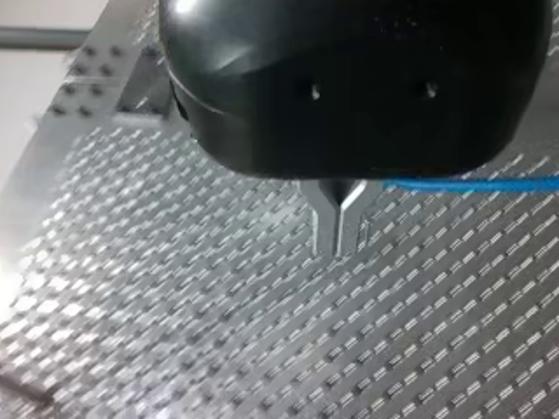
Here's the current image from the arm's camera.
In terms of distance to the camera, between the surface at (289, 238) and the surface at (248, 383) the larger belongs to the surface at (289, 238).
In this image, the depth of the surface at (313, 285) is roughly 39.5 cm.
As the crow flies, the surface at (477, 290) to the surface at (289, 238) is 14.6 cm.
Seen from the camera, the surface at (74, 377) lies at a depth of 37.8 cm.
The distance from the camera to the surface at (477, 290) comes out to 37.6 cm.
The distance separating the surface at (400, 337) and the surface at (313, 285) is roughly 7.4 cm.
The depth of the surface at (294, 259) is 41.0 cm.
